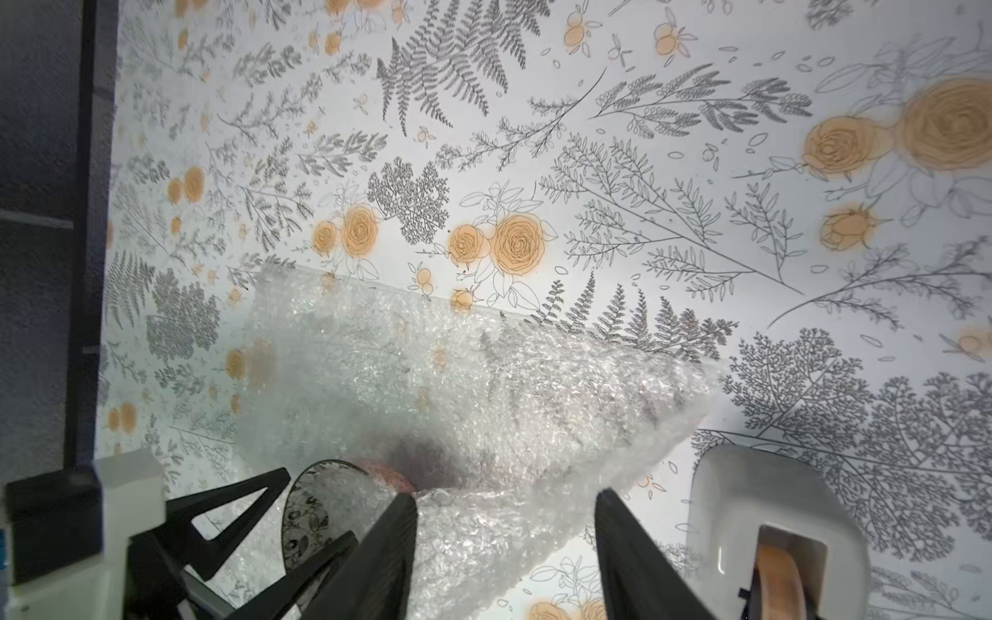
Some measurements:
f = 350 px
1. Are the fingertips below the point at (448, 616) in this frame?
No.
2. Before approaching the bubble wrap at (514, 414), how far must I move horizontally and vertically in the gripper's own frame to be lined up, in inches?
Right by 0.3 inches, down by 3.1 inches.
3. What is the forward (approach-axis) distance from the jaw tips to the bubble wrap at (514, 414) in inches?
About 4.8 inches.
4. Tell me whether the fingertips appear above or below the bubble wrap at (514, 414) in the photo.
Below.
